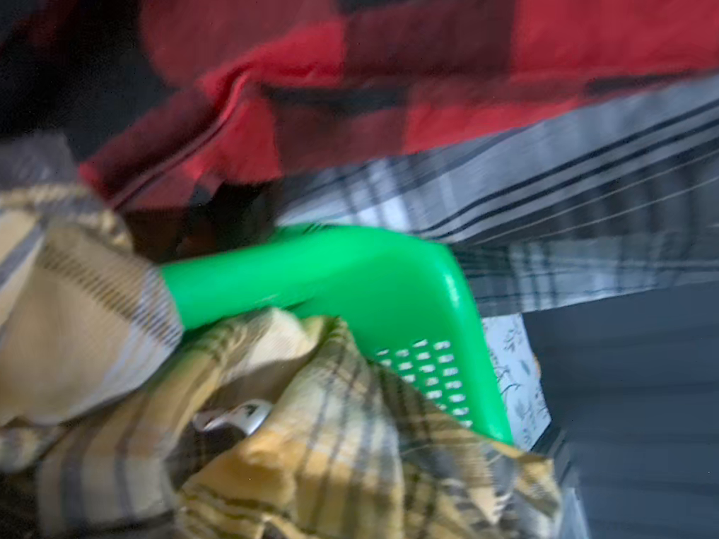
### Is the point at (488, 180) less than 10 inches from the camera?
yep

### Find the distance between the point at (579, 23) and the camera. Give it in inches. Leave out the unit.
4.4

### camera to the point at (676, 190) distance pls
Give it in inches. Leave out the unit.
6.8

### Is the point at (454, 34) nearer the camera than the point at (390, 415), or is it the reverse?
point at (454, 34)

